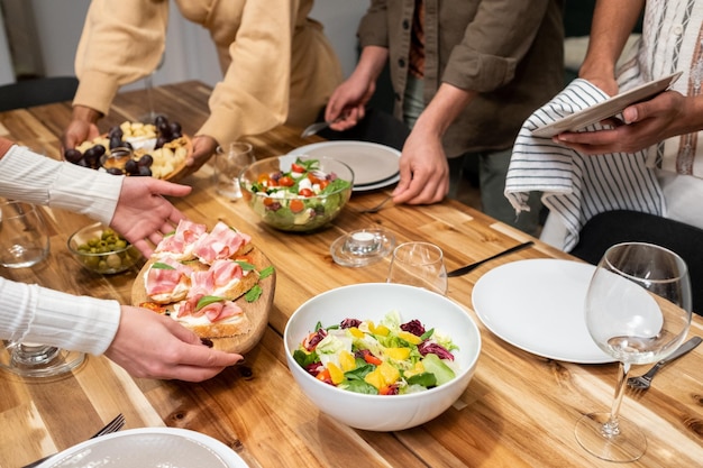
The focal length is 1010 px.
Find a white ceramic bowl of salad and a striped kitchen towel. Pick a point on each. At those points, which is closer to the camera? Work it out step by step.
White ceramic bowl of salad: at (380, 314), depth ≈ 129.6 cm
Striped kitchen towel: at (577, 171), depth ≈ 160.6 cm
Comparison: 129.6 < 160.6
Closer to the camera: white ceramic bowl of salad
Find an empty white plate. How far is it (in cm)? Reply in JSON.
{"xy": [539, 308], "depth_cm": 136.7}
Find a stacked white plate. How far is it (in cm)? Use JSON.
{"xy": [359, 161], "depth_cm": 185.7}
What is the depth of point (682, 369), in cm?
125.6
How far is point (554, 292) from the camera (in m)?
1.399
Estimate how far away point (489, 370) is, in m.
1.267
